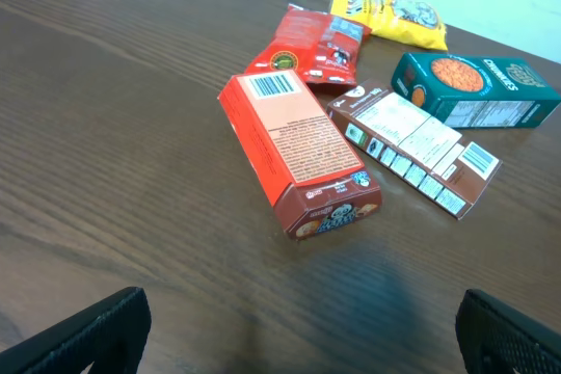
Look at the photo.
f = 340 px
1. Suppose the image is cut in two down the middle and only the right piece is saved. Is the yellow plastic snack pouch in the saved piece?
yes
2. If grasping right here misses the yellow plastic snack pouch, was the gripper too far to the right or left in the camera view?
left
